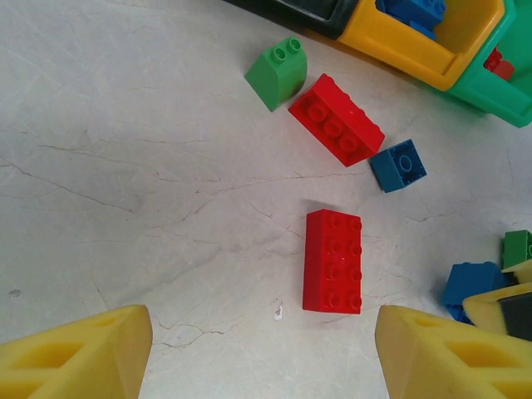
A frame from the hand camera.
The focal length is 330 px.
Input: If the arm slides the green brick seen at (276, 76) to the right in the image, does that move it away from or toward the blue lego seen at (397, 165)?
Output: toward
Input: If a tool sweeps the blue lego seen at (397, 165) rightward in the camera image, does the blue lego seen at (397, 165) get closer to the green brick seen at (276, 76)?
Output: no
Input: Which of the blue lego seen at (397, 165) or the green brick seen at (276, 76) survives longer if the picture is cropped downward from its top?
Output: the blue lego
